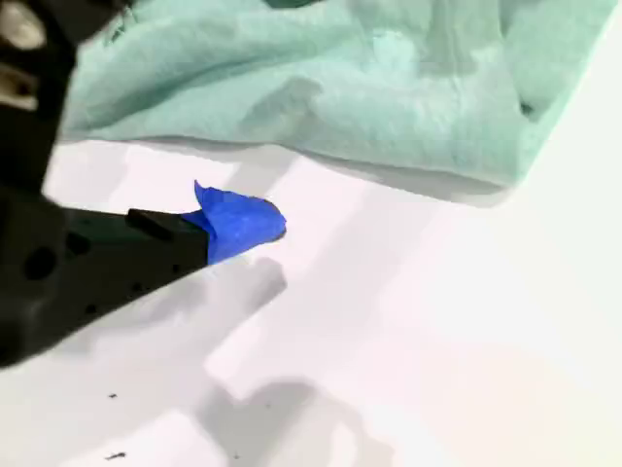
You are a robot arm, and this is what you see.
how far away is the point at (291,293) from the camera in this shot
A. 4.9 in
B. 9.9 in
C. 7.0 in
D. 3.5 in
C. 7.0 in
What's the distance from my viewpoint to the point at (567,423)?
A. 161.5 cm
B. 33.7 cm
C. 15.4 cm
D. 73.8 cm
C. 15.4 cm
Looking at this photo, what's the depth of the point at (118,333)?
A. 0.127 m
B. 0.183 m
B. 0.183 m
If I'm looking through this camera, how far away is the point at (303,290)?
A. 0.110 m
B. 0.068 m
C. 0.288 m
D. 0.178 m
D. 0.178 m
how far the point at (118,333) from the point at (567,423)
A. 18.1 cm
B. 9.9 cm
A. 18.1 cm
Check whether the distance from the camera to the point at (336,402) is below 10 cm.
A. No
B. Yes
A. No
